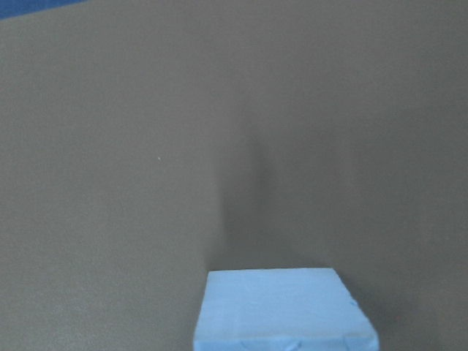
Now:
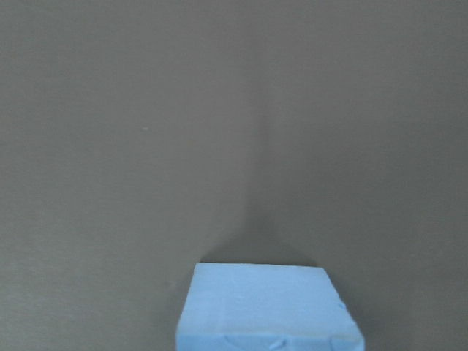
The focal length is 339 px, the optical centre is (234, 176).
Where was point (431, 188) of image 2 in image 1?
[453, 166]
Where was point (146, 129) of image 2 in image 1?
[165, 156]
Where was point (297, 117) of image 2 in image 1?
[306, 120]
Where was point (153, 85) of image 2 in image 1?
[164, 114]
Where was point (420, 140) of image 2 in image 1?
[431, 120]
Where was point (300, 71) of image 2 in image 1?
[301, 75]
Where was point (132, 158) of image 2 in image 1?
[156, 185]
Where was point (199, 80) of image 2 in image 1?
[206, 102]
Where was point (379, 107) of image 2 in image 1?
[385, 95]
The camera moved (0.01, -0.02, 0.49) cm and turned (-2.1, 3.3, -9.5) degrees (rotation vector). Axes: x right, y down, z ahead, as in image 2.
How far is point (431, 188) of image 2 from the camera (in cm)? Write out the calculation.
Same point in image 1: (453, 166)
Lens distortion: small
Without the rotation = (453, 166) rotated by (2.1, -3.3, 9.5) degrees = (426, 188)
Disparity in x = 426 - 431 = -5 px, too small to triangulate
Estimated depth ≈ 16.3 cm
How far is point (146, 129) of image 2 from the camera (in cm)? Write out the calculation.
Same point in image 1: (165, 156)
Lens distortion: small
Without the rotation = (165, 156) rotated by (2.1, -3.3, 9.5) degrees = (150, 130)
Disparity in x = 150 - 146 = 4 px, too small to triangulate
Estimated depth ≈ 15.9 cm
